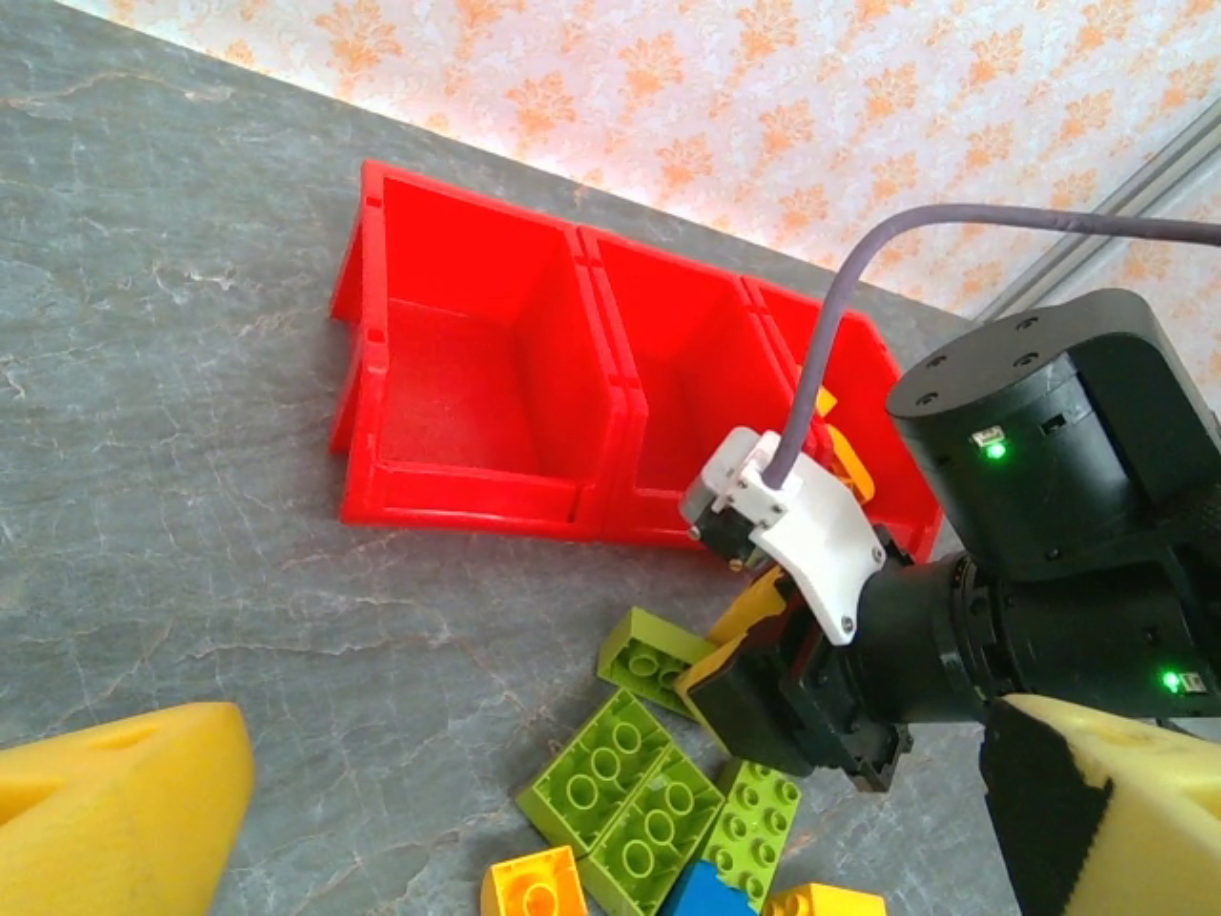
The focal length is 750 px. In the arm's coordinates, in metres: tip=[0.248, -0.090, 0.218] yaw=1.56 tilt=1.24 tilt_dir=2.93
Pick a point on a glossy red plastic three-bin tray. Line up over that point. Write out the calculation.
Glossy red plastic three-bin tray: pixel (458, 500)
Where the gripper would land: below the picture
Offset right in the picture ≈ 0.021 m
Offset up in the picture ≈ 0.168 m
Picture right, in the arm's axes = (cos(yaw), sin(yaw)) = (cos(1.56), sin(1.56)) = (0.011, 1.000)
Picture up, in the arm's axes = (-sin(yaw), cos(yaw)) = (-1.000, 0.011)
Move = offset right · picture right + offset up · picture up = 0.021 · (0.011, 1.000) + 0.168 · (-1.000, 0.011) = (-0.168, 0.023) m
New position = tip + move = (0.248, -0.090) + (-0.168, 0.023) = (0.080, -0.067) m
Length of the move = √((-0.168)² + 0.023²) = 0.170 m
Lined up already (within 0.02 m)? 0.170 ≥ 0.02, so no
